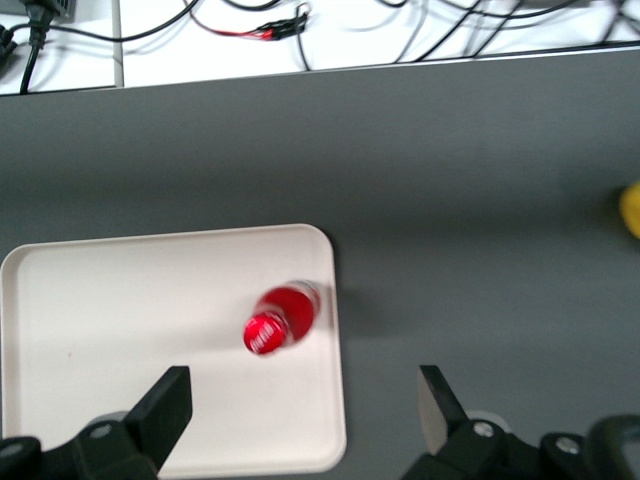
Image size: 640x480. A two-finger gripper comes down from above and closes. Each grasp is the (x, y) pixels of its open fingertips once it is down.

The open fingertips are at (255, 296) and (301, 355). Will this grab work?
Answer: Yes

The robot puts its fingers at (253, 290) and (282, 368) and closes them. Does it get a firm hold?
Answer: Yes

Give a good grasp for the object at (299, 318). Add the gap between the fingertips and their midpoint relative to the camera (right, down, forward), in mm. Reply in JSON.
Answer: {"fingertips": [[268, 286], [289, 364]], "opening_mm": 58, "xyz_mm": [-33, 61, 277]}

